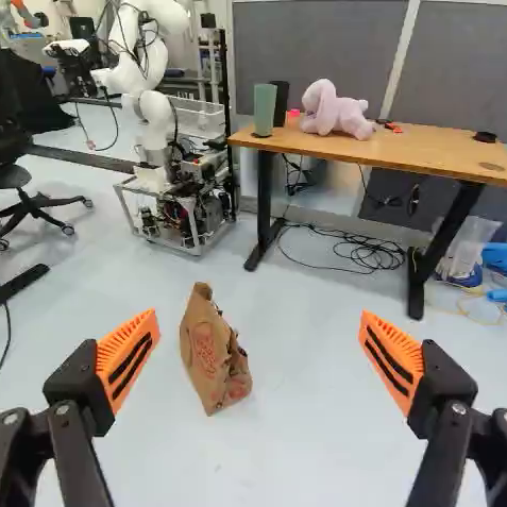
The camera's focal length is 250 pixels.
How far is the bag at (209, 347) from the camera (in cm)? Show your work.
Physical size: about 39.1 cm
Edges: (188, 302), (235, 402)
Size in pixels = sqrt((235 - 188)^2 + (402 - 302)^2) = 110 px
Depth = focal length * physical size / size in pixels = 250 * 39.1 / 110 = 88.9 cm
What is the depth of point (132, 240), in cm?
167.4
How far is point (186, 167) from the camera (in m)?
1.314
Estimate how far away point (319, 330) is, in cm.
116.7
